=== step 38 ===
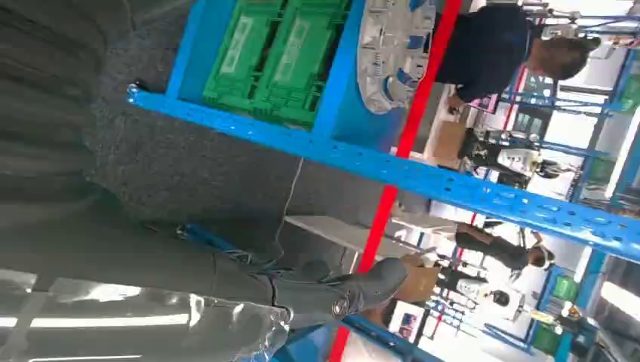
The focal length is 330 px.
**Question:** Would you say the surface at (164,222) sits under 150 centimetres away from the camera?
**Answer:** yep

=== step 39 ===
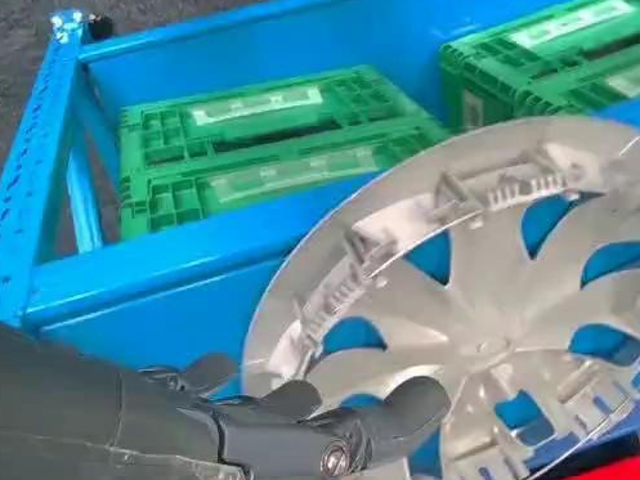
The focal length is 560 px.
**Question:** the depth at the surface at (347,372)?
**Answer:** 39.0 centimetres

